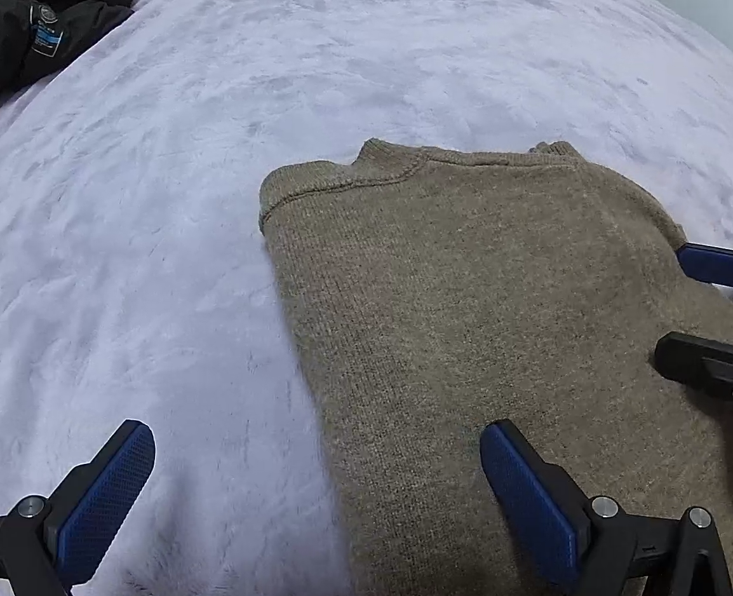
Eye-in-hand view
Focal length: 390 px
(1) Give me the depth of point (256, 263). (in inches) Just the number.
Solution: 7.0
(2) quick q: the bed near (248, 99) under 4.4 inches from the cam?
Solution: No
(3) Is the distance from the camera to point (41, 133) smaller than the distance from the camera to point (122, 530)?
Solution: No
